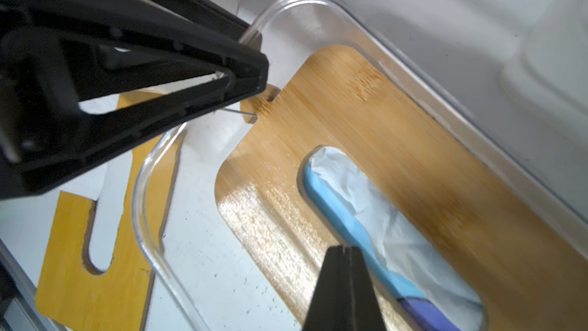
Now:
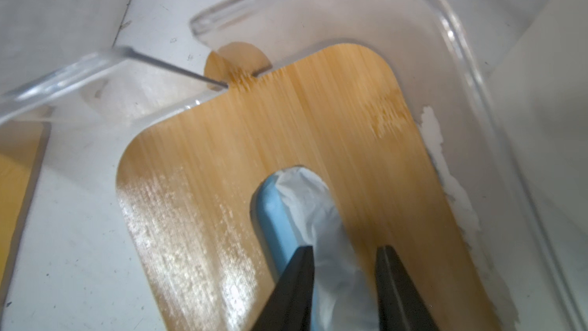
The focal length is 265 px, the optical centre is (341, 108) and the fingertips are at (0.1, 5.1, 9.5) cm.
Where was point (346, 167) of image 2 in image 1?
[350, 132]
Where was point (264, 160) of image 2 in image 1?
[294, 151]
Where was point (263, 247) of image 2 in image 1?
[316, 212]
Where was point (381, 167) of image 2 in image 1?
[375, 120]
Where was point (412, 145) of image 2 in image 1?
[392, 94]
